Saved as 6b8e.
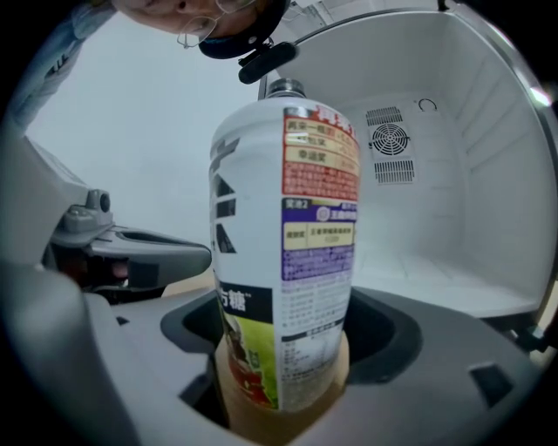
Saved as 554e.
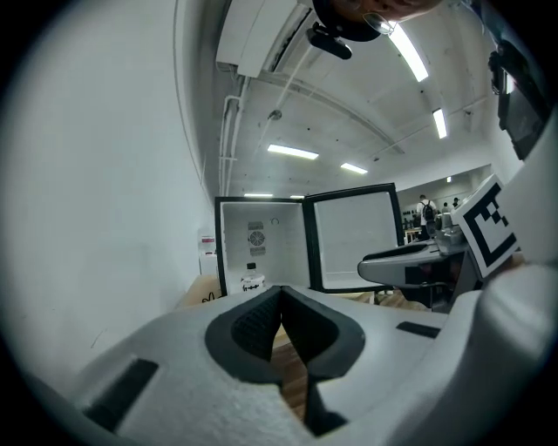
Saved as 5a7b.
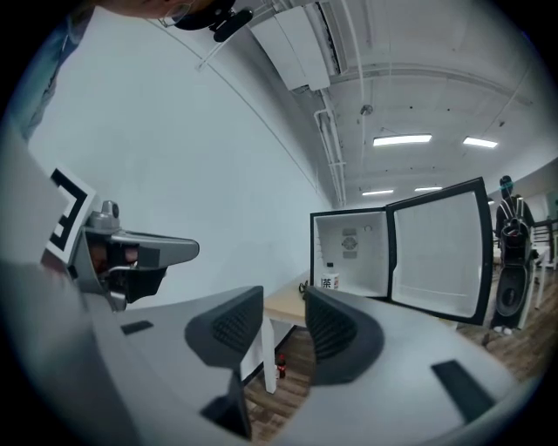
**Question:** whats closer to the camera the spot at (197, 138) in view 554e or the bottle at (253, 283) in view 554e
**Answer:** bottle at (253, 283) in view 554e

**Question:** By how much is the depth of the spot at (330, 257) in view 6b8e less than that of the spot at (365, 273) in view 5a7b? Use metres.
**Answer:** 0.638

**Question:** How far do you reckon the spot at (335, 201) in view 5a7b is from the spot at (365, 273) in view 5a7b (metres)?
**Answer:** 4.654

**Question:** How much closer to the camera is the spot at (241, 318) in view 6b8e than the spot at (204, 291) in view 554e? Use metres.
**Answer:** 0.656

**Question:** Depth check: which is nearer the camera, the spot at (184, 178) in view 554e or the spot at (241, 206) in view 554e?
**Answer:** spot at (241, 206) in view 554e

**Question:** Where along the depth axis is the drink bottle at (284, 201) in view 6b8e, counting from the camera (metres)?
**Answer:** 0.060

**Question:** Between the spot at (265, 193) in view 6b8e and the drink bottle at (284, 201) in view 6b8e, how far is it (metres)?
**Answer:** 0.009

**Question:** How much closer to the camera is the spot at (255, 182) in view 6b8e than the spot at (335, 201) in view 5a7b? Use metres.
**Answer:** 4.876

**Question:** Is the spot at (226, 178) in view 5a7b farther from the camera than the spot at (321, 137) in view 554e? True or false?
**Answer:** false

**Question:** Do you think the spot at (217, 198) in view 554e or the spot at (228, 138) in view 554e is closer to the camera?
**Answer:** spot at (217, 198) in view 554e

